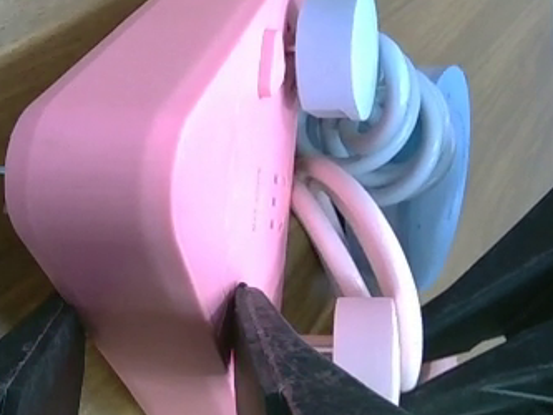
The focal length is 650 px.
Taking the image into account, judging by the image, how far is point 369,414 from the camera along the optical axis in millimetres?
78

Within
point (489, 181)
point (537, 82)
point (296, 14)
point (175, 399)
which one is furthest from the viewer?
point (537, 82)

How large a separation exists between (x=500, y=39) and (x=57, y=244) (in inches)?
17.64

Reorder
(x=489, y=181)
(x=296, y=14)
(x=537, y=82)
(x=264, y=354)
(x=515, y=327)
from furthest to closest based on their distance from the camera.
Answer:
(x=537, y=82) > (x=489, y=181) > (x=515, y=327) > (x=296, y=14) > (x=264, y=354)

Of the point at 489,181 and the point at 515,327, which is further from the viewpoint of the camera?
the point at 489,181

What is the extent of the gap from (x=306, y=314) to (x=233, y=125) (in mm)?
163

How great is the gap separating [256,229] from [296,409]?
8.3 cm

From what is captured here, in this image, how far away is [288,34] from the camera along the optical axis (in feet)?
0.583

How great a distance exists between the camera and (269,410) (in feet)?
0.274

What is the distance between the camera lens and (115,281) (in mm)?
117

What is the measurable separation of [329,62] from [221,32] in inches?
1.86

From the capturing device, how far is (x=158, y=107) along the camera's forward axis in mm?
106

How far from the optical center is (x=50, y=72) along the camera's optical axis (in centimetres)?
16.1

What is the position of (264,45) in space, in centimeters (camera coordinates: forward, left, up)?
(15.1, 0.3, 3.7)

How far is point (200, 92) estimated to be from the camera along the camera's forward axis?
113 mm

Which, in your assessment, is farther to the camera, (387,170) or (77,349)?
(387,170)

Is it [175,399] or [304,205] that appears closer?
[175,399]

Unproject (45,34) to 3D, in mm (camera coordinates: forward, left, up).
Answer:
(159, 58, 44)

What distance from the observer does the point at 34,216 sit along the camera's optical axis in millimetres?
105

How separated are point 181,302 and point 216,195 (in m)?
0.021

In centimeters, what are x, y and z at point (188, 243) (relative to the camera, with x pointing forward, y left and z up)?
(11.1, 1.5, -0.6)

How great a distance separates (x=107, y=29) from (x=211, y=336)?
0.094 m

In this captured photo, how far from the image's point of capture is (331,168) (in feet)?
0.677
